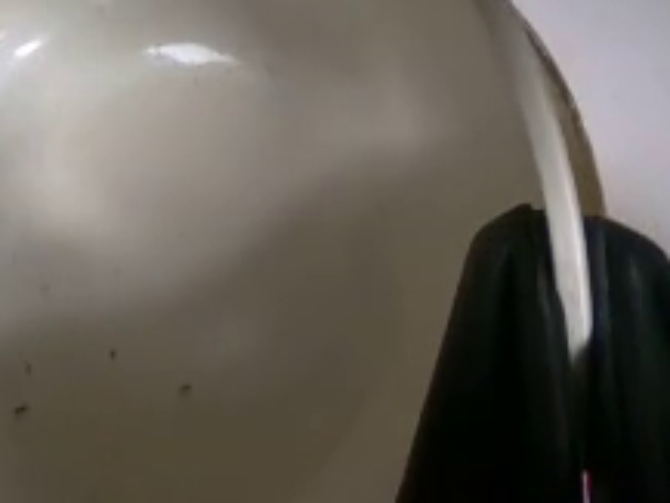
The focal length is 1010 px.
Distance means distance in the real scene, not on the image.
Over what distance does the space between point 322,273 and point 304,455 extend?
3.2 cm

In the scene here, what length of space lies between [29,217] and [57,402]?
0.110 ft

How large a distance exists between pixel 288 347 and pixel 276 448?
0.059 ft

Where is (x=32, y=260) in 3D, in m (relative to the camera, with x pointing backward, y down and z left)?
(-0.192, 0.002, 0.053)

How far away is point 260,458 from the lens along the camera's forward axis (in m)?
0.180

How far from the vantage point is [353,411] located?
6.81 inches

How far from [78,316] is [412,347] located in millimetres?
63

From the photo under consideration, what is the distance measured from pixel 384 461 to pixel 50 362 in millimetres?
64

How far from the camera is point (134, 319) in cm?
18.9

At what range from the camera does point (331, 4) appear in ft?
0.527

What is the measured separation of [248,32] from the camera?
0.174 metres

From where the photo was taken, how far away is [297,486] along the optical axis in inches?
6.95

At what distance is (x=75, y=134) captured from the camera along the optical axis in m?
0.190

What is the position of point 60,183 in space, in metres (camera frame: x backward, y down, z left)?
(-0.191, -0.012, 0.048)

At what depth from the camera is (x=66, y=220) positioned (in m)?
0.191

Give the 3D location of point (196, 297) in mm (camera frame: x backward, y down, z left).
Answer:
(-187, 8, 24)

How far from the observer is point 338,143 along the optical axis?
0.564 feet
